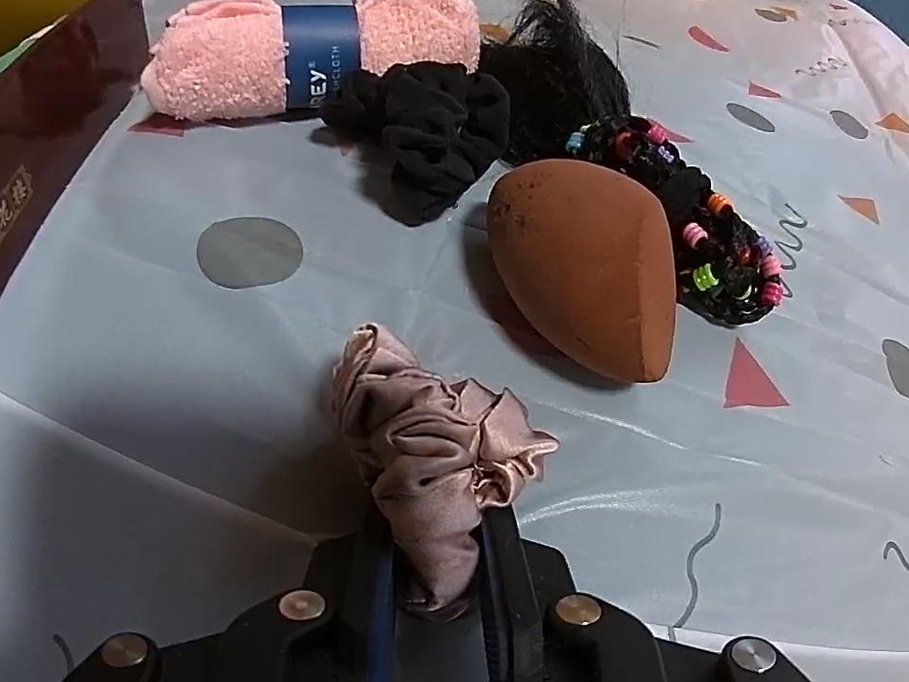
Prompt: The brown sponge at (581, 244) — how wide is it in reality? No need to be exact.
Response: 4 centimeters

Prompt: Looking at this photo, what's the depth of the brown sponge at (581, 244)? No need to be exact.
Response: 13 centimeters

